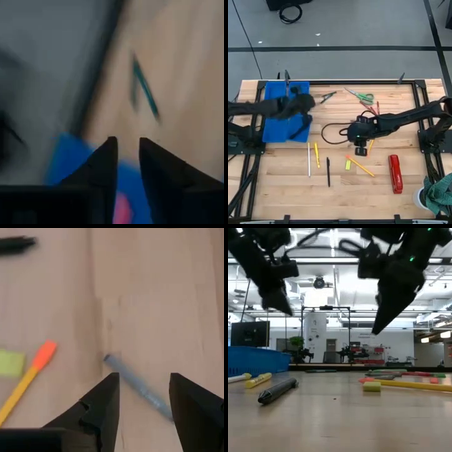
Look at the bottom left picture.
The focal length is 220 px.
Does the extended centerline of the gripper come within 3 centimeters of the grey crayon at [136, 386]? Write 1 for yes and 0 for no. -> 0
From the fingertips, how far forward (along the gripper axis) is the grey crayon at [136, 386], in cm? A rough figure will do. Number only. -> 7
